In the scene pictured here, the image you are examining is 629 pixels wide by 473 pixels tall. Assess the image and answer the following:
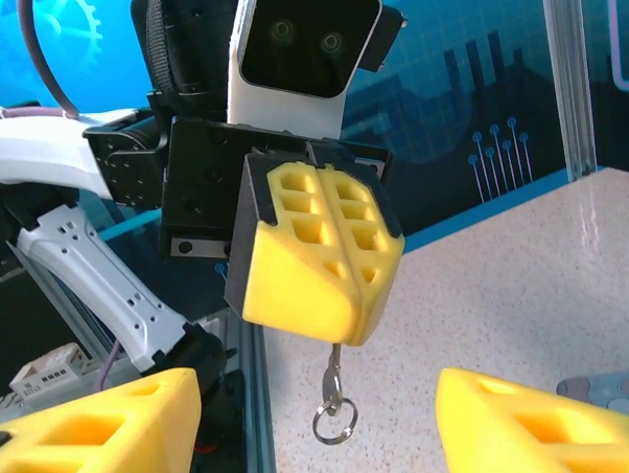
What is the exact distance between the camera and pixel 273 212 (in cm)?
12.6

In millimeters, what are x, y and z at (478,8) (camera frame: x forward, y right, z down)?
(715, 288, -400)

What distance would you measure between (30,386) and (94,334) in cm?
15.9

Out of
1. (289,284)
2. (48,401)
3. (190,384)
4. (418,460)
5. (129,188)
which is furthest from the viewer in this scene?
(48,401)

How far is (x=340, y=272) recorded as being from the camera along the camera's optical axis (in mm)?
118

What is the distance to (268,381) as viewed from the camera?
0.58m

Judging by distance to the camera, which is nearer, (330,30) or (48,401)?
(330,30)

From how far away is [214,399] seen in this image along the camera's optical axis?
1.604 ft

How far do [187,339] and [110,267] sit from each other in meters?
0.12

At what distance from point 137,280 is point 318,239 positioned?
1.284 feet

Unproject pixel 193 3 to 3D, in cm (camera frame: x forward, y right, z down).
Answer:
(19.5, -5.8, -11.2)

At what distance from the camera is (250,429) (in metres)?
0.51

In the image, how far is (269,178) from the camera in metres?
0.14

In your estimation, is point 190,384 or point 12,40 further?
point 12,40

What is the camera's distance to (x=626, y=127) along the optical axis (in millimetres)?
719

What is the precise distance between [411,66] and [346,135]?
166 millimetres

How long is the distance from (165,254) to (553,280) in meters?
0.54

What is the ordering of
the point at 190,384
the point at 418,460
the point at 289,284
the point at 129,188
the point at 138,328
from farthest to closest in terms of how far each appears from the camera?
the point at 138,328, the point at 418,460, the point at 129,188, the point at 289,284, the point at 190,384

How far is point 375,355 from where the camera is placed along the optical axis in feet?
1.81

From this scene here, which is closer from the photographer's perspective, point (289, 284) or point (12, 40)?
point (289, 284)

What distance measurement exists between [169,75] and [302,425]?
42.1cm

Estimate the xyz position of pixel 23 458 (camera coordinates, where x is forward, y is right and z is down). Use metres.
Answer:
(0.059, -0.042, 0.032)

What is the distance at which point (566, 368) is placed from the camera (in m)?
0.43
